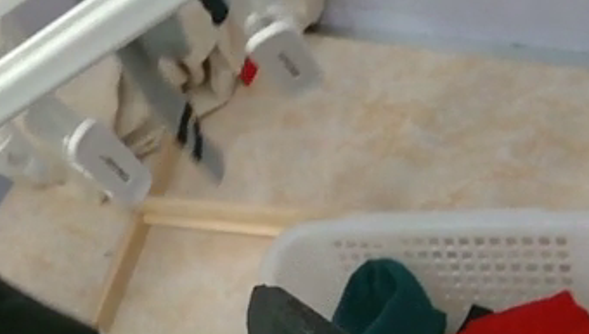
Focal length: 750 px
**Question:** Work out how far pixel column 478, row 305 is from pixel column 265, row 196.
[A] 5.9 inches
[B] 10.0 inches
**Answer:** [B]

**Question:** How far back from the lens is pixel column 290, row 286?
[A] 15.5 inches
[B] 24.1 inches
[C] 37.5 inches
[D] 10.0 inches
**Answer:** [B]

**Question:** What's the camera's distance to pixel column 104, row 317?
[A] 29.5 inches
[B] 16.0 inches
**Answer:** [A]

